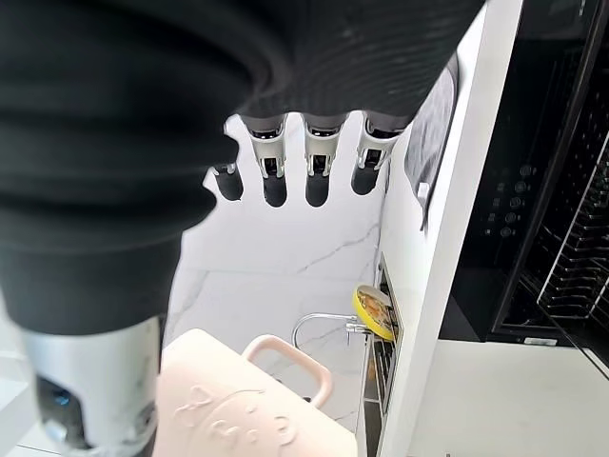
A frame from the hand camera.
estimated 3D distance, the point at (99,348) to the point at (106,296) ... 0.5 inches
depth to the point at (404,217) ... 28.3 inches
the point at (579,285)/the point at (380,231) closer to camera ... the point at (579,285)
the point at (106,296) z-depth ... 2.3 inches
distance between the point at (404,217) and the point at (380,231) ... 14.1 inches
distance from the point at (446,110) to the point at (579,285) ... 15.1 inches
the point at (446,110) depth ... 18.4 inches
depth reading for the point at (48,406) ... 2.5 inches
